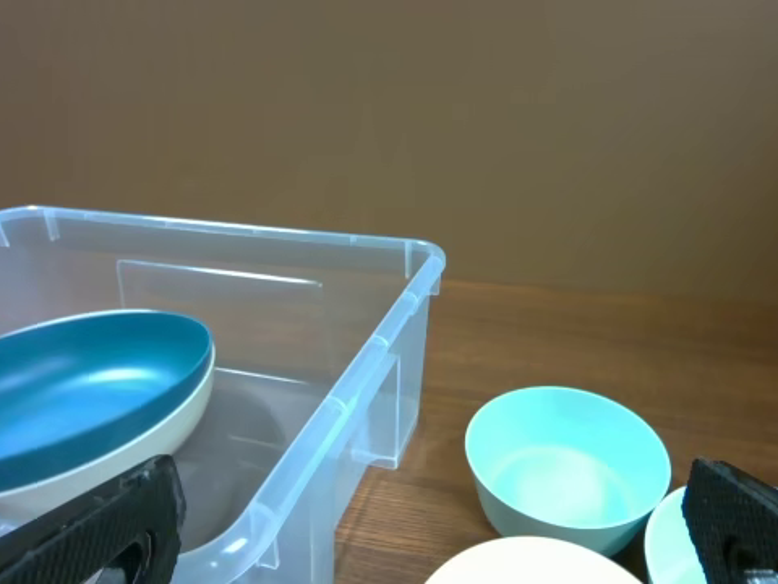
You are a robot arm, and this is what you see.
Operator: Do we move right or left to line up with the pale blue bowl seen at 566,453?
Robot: Right
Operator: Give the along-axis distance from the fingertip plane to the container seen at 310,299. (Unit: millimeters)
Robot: 294 millimeters
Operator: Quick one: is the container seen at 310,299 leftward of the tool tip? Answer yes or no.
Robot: Yes
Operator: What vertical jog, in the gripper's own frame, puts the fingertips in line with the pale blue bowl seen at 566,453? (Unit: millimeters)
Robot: 182 millimeters down
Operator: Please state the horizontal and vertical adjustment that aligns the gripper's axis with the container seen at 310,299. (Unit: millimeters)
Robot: 108 millimeters left / 104 millimeters down
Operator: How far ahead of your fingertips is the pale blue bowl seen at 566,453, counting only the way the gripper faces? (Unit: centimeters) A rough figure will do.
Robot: 21 centimeters
